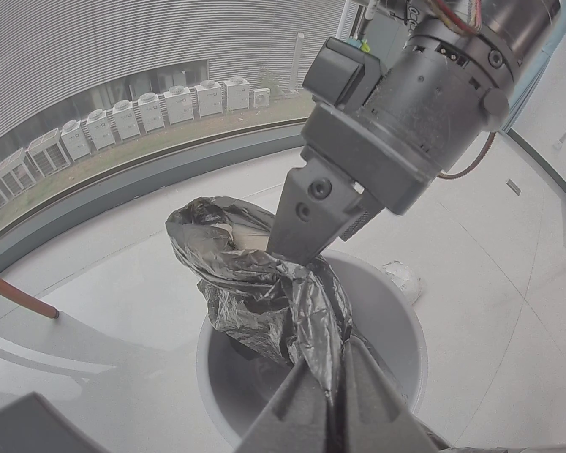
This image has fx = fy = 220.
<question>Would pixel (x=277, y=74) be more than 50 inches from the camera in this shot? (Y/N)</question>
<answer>N.</answer>
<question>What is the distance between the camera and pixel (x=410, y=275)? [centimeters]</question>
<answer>43.0 centimeters.</answer>
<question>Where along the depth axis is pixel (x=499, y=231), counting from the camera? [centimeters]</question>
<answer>60.8 centimeters.</answer>
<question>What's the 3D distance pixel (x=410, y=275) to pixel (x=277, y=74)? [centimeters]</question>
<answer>64.9 centimeters.</answer>
